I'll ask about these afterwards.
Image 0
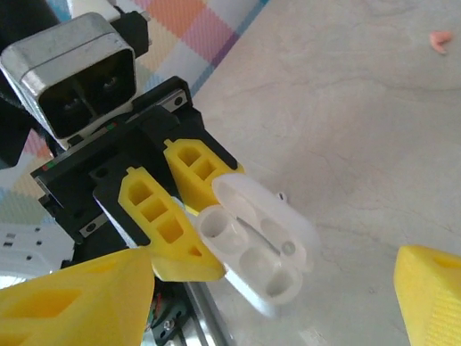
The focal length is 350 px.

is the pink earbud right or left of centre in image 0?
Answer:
Right.
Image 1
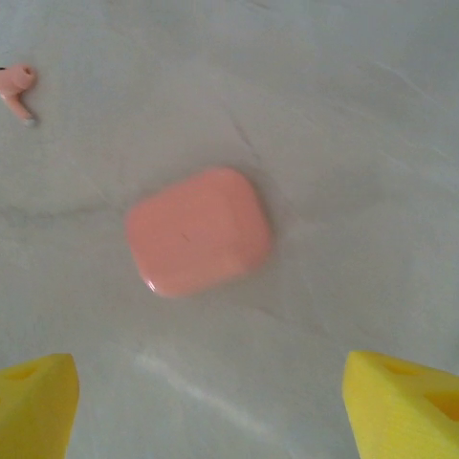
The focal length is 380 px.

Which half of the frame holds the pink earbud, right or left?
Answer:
Left.
